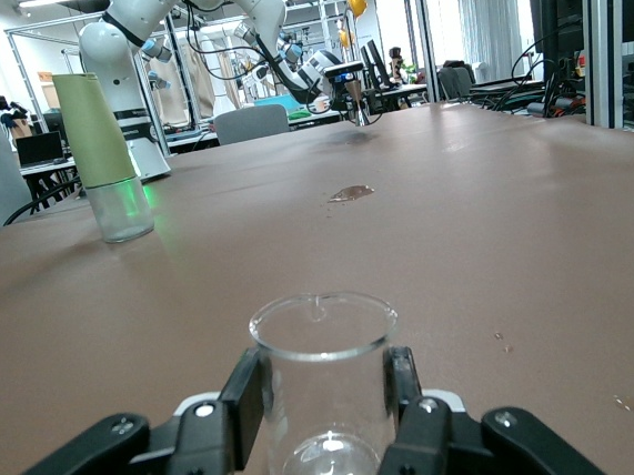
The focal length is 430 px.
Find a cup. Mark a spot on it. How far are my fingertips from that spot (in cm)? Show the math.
Where the fingertips would meet: pixel (328, 366), depth ≈ 16.4 cm
Cup: pixel (323, 344), depth ≈ 16.5 cm
Forward = object depth - fingertip depth = 16.5 - 16.4 = 0.1 cm
Right of the fingertips ≈ -0.2 cm
Down from the fingertips ≈ -0.8 cm
Distance = √(forward² + right² + down²) = √(0.1² + (-0.2)² + (-0.8)²) = 0.8 cm
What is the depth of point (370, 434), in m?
0.139
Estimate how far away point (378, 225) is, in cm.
48.3
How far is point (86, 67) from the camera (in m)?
1.017
